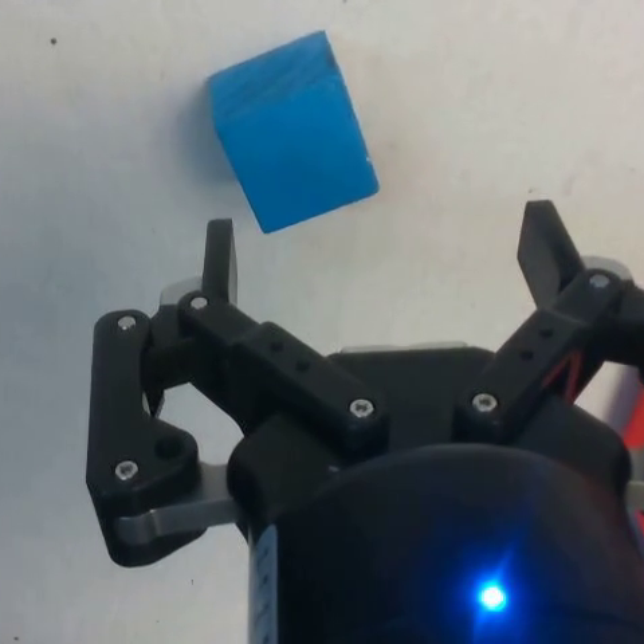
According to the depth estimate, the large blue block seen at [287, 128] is 29.4 cm from the camera.
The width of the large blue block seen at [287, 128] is 4.8 cm.
